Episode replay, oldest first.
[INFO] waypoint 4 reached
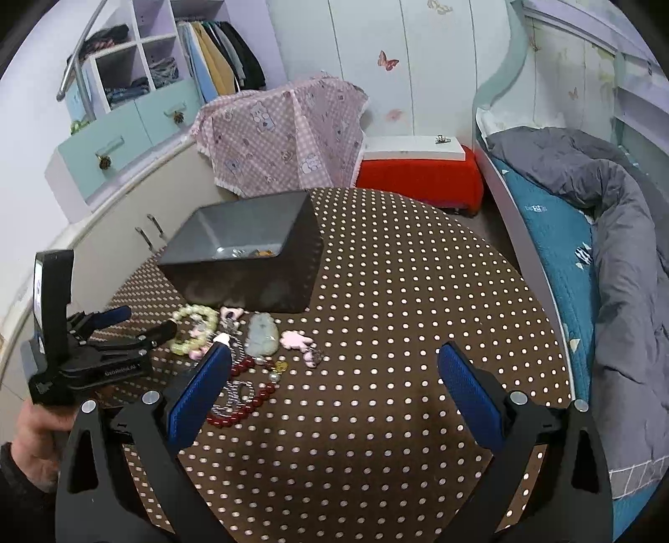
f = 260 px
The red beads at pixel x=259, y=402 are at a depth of 167 mm.
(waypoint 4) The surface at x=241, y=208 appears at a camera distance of 259 mm.
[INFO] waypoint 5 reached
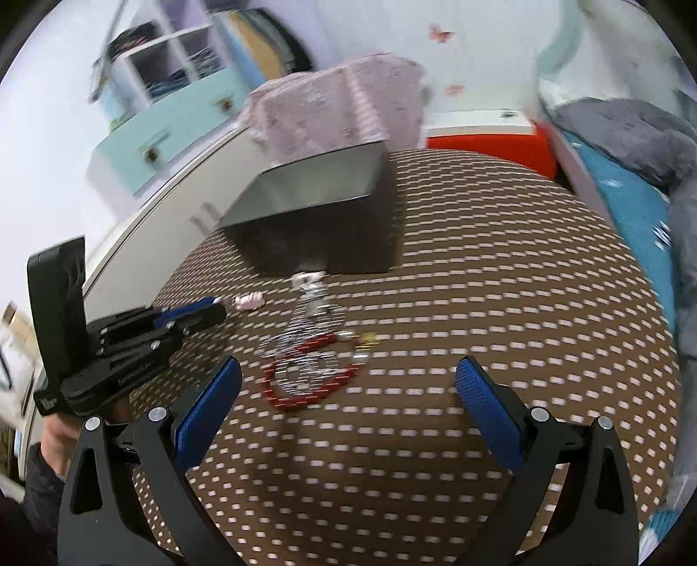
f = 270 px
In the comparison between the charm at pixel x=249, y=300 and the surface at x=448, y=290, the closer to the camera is the surface at x=448, y=290.
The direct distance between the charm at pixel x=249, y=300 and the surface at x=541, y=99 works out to 1602 mm.
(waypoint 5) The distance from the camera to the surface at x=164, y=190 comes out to 665 mm.
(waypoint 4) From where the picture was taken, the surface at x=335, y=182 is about 1039 mm away.
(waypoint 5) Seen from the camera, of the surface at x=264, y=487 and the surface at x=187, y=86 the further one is the surface at x=187, y=86.
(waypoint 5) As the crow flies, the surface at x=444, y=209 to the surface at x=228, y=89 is 1164 mm.
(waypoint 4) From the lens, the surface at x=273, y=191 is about 1042 mm away.
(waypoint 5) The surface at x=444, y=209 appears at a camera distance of 221 mm.
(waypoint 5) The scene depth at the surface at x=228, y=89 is 856 mm.
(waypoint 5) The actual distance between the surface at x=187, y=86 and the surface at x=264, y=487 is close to 1202 mm.
